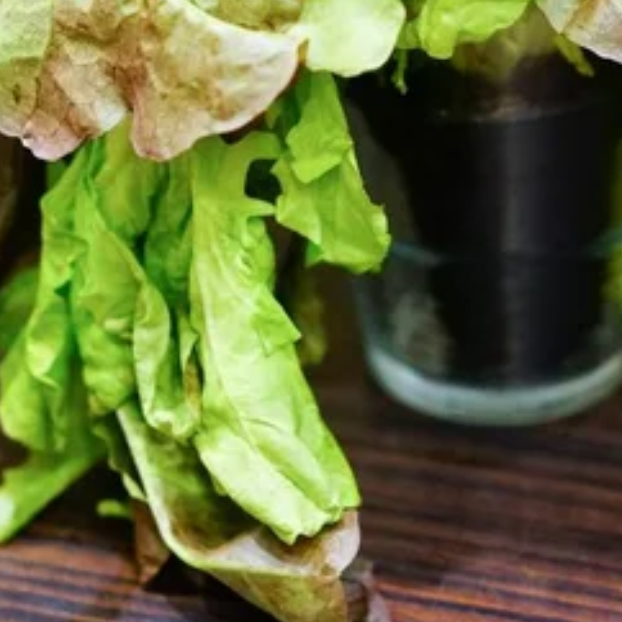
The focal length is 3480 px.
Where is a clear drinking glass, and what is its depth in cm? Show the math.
Position in the image: (510, 235)
Edge pixels: (484, 422), (533, 57)
Apparent size = sqrt((533 - 484)^2 + (422 - 57)^2) = 368 px
True size: about 9.5 cm
Depth = focal length * true size / apparent size = 3480 * 9.5 / 368 = 89.8 cm
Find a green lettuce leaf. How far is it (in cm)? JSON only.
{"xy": [183, 368], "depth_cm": 83.5}
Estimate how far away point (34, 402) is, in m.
0.88
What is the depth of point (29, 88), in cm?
79.6
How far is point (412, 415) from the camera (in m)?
0.93
